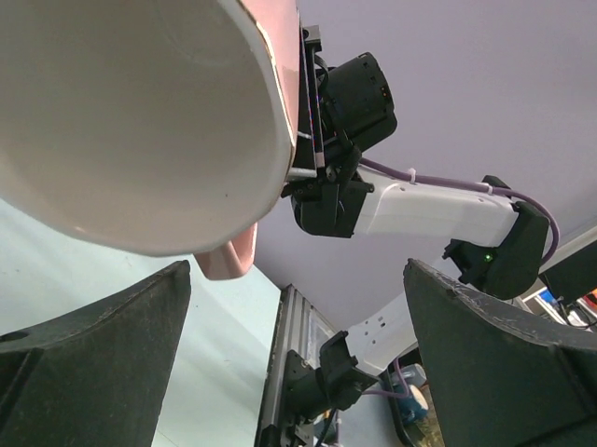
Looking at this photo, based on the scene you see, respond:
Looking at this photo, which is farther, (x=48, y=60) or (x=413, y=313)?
(x=413, y=313)

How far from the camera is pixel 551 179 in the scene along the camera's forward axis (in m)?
0.713

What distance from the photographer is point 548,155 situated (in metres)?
0.696

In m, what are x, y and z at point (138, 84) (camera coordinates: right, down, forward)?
(-0.052, -0.045, 0.115)

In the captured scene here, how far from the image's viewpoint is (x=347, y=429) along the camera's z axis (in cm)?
66.3

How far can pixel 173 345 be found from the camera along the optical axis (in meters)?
0.129

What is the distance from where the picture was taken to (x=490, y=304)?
9.5cm

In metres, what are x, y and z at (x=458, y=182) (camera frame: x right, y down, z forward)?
(0.173, -0.048, 0.402)

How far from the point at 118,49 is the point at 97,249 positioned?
0.418 metres

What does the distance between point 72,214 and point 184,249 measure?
29 millimetres

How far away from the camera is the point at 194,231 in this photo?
10.4 cm

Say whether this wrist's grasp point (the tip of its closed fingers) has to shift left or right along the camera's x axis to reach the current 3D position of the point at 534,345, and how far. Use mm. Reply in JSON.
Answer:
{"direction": "right", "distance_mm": 44}

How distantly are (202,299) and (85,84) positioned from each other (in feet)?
1.656

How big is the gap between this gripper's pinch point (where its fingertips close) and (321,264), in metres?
0.699

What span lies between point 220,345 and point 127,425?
46.7 centimetres

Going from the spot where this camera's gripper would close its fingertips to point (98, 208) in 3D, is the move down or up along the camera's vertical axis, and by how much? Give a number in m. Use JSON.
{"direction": "up", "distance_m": 0.023}

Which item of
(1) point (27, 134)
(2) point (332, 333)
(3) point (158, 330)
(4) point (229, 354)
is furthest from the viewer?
(2) point (332, 333)

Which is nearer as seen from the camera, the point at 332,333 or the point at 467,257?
the point at 467,257

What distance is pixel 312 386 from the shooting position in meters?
0.556

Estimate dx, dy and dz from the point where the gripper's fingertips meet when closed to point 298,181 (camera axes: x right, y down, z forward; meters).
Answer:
(-0.001, -0.057, 0.169)

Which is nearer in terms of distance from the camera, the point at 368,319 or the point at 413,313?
the point at 413,313

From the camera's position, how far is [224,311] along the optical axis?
0.596 m

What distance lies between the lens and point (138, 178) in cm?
10.7

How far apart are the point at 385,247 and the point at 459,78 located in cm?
36.8

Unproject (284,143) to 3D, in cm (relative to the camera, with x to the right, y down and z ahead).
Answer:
(-0.4, -1.9, 8.5)

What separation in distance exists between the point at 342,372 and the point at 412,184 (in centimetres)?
29.3

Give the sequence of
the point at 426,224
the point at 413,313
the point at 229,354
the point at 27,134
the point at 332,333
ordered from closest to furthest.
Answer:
the point at 27,134 < the point at 413,313 < the point at 426,224 < the point at 229,354 < the point at 332,333
